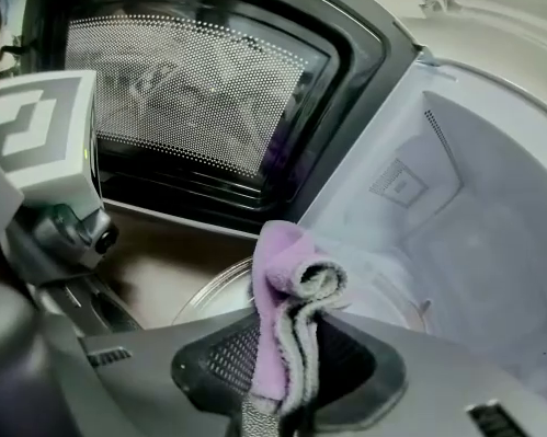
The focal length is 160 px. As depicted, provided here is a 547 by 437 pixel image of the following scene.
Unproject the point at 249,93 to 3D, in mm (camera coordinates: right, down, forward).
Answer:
(-20, -94, 110)

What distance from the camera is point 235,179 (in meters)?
0.16

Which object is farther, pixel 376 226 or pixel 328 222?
pixel 376 226

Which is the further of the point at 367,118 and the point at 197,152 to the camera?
the point at 197,152

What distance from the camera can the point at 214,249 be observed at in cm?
18.8

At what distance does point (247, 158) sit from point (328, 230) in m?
0.12

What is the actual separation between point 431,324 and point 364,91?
0.34 meters

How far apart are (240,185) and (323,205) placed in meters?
0.09

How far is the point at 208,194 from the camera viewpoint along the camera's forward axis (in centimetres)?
16.2

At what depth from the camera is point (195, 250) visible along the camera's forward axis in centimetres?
17.7

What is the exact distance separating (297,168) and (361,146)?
5.9cm

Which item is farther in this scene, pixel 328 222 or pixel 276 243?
pixel 328 222

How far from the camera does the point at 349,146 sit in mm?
126

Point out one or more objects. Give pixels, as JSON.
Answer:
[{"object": "folded purple cloth", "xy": [283, 311]}]

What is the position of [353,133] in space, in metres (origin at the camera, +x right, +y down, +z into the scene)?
(0.063, -0.071, 0.117)

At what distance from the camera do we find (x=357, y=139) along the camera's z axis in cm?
12.1

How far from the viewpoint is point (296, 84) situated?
0.10 metres

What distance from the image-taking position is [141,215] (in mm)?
172
